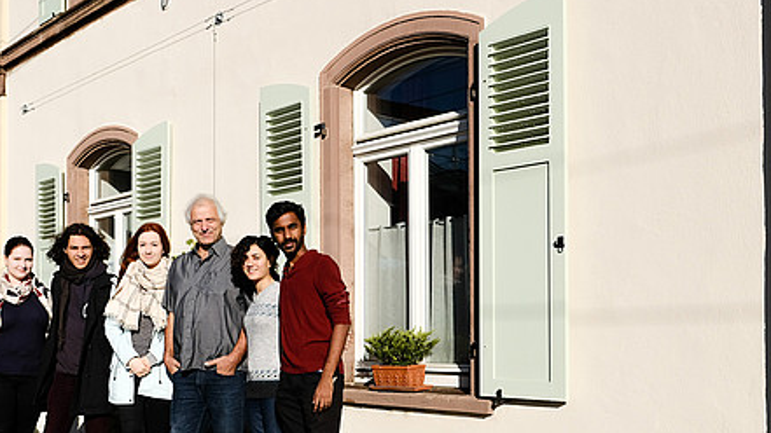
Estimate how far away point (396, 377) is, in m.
6.289
